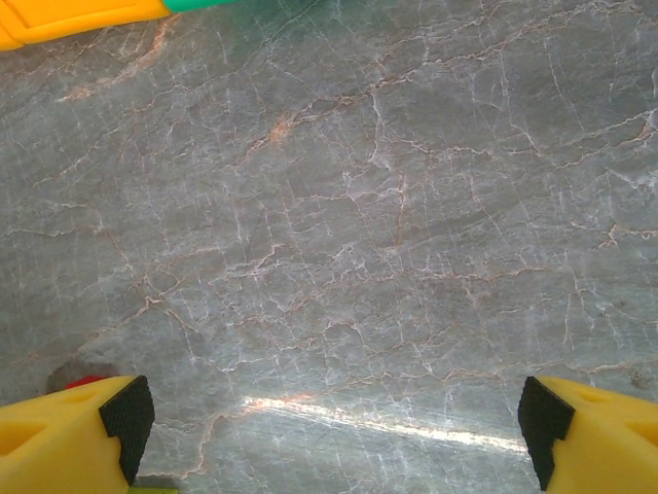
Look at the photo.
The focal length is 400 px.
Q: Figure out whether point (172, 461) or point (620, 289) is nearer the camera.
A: Should be point (620, 289).
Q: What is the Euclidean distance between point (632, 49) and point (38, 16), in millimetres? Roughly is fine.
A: Straight line: 343 millimetres.
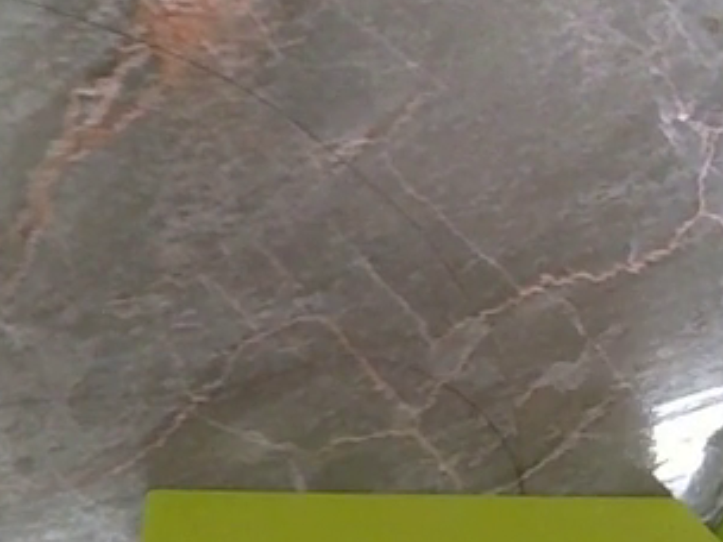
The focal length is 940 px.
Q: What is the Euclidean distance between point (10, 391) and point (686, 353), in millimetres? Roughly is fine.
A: Straight line: 75 millimetres.
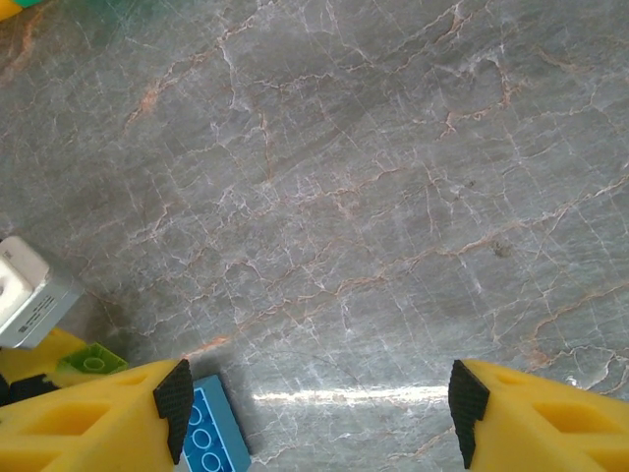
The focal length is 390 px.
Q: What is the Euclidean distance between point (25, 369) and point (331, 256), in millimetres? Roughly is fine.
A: Straight line: 197 millimetres.
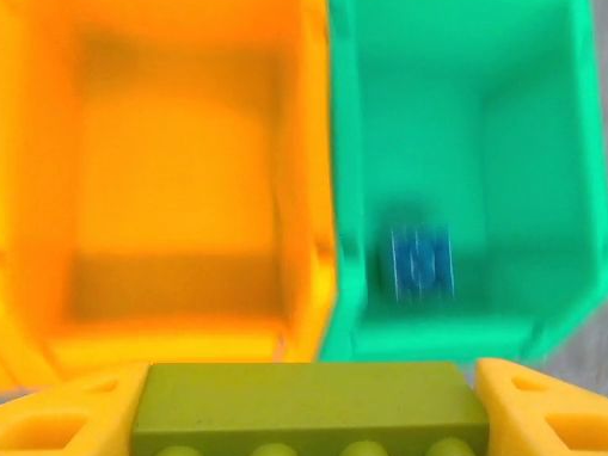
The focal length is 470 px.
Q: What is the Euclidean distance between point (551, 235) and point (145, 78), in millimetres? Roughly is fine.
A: Straight line: 215 millimetres.
